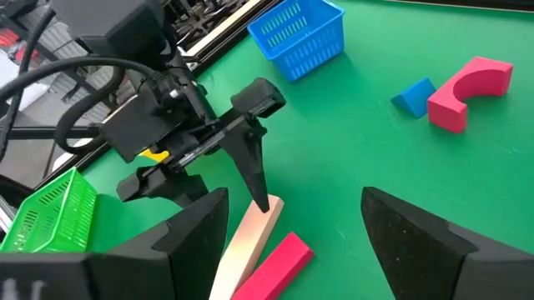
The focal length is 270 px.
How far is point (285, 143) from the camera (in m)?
0.334
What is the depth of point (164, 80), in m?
0.215
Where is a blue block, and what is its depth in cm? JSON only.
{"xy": [412, 99], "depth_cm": 26.4}
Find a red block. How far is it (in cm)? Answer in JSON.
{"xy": [482, 77], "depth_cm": 23.1}
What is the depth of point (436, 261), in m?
0.064
